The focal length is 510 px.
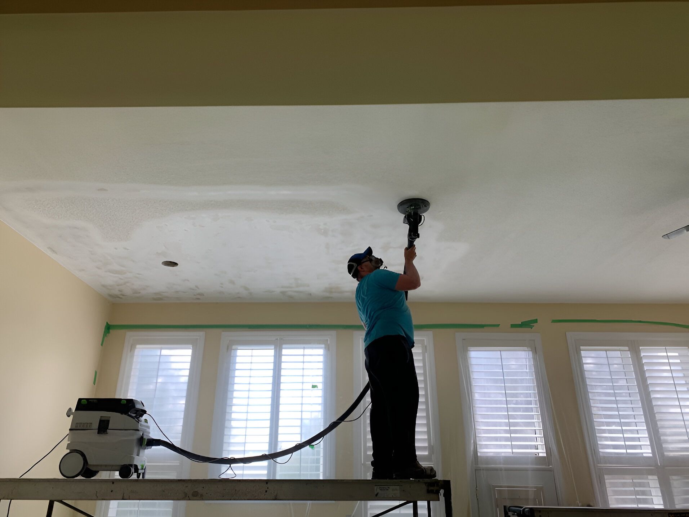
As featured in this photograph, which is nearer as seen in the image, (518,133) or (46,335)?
(518,133)

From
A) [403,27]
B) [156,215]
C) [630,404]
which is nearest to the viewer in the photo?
[403,27]

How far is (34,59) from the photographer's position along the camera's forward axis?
194cm

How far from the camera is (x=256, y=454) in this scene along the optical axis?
3930mm

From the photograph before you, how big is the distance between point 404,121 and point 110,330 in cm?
337

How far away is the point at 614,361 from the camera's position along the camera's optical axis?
13.9ft

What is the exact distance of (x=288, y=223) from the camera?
3.00 meters

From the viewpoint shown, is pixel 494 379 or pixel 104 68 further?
pixel 494 379

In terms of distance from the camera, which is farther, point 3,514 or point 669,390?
point 669,390

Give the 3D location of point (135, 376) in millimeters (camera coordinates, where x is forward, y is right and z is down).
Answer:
(4207, -1739, 983)

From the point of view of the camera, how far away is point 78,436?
8.45 ft

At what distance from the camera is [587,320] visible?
4.36 metres

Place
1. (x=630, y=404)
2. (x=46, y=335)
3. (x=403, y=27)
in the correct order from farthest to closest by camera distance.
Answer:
1. (x=630, y=404)
2. (x=46, y=335)
3. (x=403, y=27)

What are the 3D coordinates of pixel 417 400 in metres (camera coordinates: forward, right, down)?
(2.27, 0.33, 0.64)

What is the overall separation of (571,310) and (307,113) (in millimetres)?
3341

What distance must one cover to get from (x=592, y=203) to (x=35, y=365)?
360 centimetres

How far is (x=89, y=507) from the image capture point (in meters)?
3.85

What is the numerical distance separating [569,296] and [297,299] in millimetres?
2293

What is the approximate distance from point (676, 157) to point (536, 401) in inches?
94.9

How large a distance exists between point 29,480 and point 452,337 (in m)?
3.13

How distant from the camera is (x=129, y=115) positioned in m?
2.04

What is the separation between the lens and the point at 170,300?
4.36 m

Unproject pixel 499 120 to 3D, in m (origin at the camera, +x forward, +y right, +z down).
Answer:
(2.09, 0.64, -0.57)
